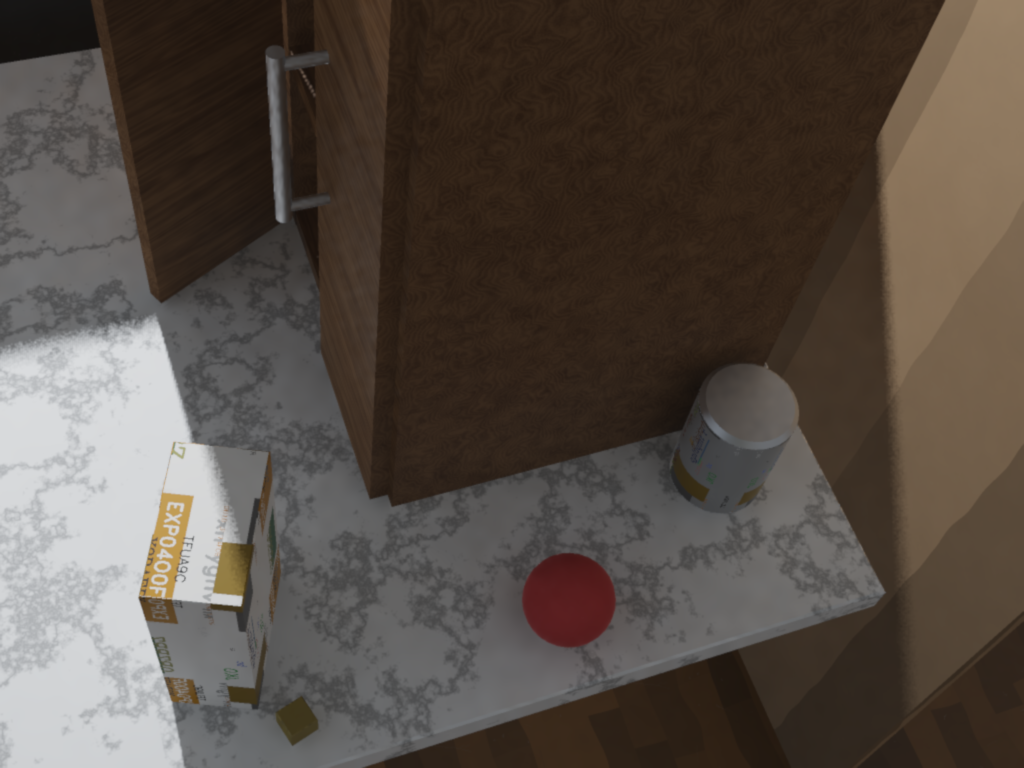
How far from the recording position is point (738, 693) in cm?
183.0

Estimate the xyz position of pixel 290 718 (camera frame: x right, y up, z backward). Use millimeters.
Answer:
(-149, -225, -900)

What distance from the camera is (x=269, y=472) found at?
2.727ft

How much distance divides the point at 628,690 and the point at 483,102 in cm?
129.0

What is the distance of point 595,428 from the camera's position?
1.021 metres

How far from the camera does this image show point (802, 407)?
4.971 ft

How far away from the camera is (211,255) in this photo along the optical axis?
43.05 inches

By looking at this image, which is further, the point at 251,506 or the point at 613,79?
the point at 251,506

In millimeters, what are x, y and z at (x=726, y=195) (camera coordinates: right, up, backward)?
(130, 114, -810)

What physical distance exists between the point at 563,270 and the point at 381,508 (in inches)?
11.25

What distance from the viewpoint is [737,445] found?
0.952 meters

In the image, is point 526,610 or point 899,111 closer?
point 526,610

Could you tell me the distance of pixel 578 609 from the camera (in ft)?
3.022

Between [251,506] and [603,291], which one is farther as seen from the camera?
[603,291]

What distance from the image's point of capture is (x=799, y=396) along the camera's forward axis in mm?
1516

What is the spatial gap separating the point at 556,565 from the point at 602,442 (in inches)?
5.61

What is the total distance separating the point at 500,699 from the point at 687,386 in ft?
0.890
